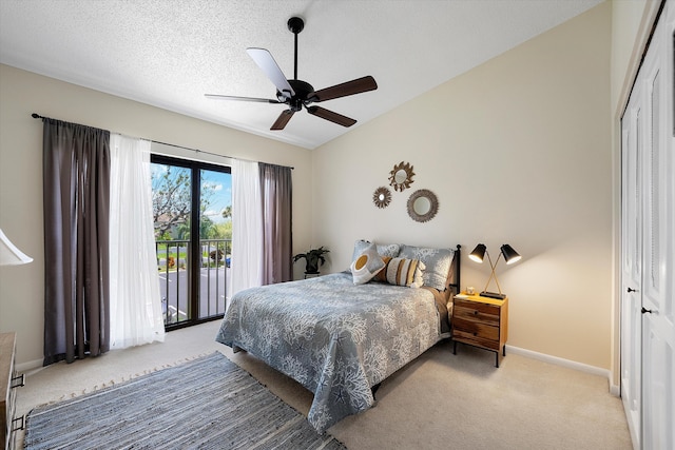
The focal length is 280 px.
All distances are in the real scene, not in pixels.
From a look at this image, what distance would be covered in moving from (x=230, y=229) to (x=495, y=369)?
3.66 m

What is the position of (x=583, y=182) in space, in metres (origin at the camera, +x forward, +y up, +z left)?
(2.56, 0.38, -2.25)

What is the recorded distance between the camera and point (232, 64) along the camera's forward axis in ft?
9.00

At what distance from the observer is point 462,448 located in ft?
5.46

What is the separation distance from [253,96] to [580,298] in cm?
392

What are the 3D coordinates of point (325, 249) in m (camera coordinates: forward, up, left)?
(4.86, -0.42, 0.21)

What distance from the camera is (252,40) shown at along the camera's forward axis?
2496 millimetres

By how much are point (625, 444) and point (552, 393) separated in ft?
1.74

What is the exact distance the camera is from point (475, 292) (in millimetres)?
3098

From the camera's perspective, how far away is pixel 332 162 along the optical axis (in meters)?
4.77

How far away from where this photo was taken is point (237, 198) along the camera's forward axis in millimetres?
3996

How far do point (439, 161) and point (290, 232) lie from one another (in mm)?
2496

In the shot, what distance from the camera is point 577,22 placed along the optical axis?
2.58 meters

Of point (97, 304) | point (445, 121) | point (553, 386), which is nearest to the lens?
point (553, 386)

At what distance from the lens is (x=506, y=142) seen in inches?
118

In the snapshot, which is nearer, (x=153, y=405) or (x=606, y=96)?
(x=153, y=405)

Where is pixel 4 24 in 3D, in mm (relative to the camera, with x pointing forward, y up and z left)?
(2109, 1503, 2495)

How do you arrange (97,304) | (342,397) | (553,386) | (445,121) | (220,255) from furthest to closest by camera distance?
(220,255), (445,121), (97,304), (553,386), (342,397)

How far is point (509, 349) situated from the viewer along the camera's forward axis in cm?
296

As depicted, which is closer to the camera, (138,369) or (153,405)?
(153,405)

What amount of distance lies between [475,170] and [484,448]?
8.46ft

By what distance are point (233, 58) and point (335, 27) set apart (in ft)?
3.29

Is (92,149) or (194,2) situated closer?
(194,2)
